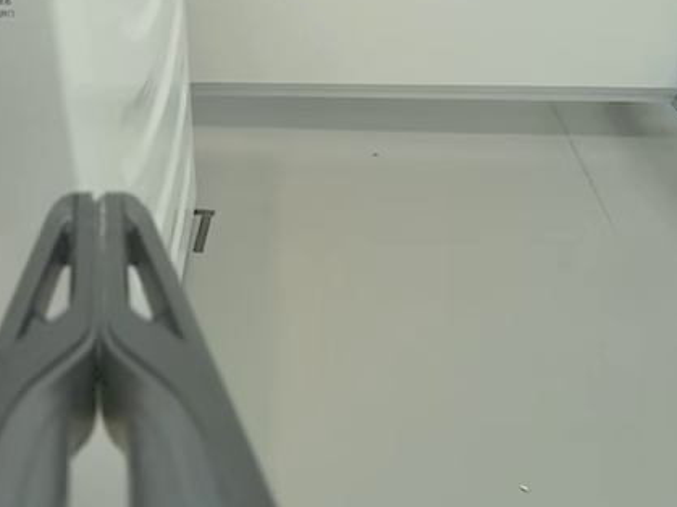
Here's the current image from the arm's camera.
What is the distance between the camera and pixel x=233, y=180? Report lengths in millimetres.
~1051 mm

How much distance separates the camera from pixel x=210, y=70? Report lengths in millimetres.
~1039 mm

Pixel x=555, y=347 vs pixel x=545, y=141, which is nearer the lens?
pixel x=555, y=347

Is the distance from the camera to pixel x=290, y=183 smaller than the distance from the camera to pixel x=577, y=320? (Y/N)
N

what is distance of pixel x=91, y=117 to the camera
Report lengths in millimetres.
~419 mm

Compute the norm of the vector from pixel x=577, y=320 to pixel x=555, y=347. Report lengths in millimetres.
~53 mm

